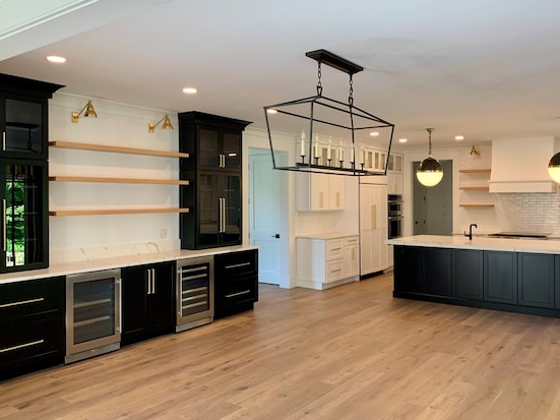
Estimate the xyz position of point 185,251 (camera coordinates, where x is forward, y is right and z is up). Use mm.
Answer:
(5841, -1121, -493)

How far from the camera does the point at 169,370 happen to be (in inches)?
167

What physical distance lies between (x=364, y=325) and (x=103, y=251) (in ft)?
9.96

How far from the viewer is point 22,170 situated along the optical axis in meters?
4.33

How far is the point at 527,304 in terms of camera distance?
6240 mm

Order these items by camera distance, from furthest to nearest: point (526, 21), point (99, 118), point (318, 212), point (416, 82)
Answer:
point (318, 212) > point (99, 118) > point (416, 82) > point (526, 21)

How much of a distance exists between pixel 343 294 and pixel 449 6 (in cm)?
548

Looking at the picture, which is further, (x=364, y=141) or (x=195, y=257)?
(x=364, y=141)

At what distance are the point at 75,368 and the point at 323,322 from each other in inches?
109

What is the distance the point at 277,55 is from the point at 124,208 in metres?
2.78

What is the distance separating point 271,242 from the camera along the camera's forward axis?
8245 millimetres

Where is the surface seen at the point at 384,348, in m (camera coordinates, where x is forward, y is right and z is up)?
(4.86, 1.03, -1.36)

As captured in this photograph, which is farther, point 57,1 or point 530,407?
point 530,407

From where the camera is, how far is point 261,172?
8.34 m

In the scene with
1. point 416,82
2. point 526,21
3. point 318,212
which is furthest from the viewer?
point 318,212

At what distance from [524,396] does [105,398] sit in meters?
3.11

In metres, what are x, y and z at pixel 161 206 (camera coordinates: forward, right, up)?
(5.91, -1.43, 0.04)

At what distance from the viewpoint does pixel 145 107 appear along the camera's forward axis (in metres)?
5.60

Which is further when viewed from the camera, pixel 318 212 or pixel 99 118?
pixel 318 212

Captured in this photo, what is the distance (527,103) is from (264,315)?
393 centimetres

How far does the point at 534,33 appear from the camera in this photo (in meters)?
3.07

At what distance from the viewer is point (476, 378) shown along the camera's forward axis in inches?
159

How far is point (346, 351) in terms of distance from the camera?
477 centimetres
